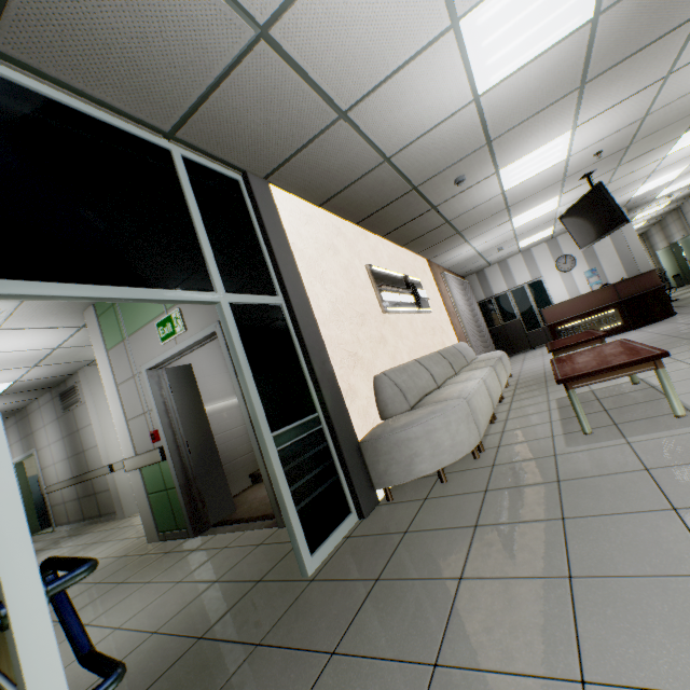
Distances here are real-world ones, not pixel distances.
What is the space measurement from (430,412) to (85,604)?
12.1 ft

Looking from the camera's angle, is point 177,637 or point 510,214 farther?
point 510,214

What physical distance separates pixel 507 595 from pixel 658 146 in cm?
849

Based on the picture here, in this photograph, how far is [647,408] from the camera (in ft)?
10.3

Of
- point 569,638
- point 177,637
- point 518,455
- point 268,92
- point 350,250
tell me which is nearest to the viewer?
point 569,638

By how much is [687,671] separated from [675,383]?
3.49 m

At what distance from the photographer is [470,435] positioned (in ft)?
10.7

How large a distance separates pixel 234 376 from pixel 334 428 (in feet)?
4.08

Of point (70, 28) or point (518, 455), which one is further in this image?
point (518, 455)

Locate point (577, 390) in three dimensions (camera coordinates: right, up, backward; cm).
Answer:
(307, -61, -456)

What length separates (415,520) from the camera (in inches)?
101

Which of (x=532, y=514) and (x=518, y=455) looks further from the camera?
(x=518, y=455)

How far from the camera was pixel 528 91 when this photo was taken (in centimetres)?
351

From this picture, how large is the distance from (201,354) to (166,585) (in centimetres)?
372

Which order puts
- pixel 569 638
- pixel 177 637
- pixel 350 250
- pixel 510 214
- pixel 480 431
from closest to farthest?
1. pixel 569 638
2. pixel 177 637
3. pixel 480 431
4. pixel 350 250
5. pixel 510 214

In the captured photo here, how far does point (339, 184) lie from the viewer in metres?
3.98

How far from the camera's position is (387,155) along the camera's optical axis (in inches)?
148

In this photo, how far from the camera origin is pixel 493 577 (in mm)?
1696

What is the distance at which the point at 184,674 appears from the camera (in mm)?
1785

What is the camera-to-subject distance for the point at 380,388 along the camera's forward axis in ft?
12.3

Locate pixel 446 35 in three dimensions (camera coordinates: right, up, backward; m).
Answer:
(0.75, 2.29, -2.54)

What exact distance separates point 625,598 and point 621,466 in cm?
125

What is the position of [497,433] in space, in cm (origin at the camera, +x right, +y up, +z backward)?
(174, -101, -394)
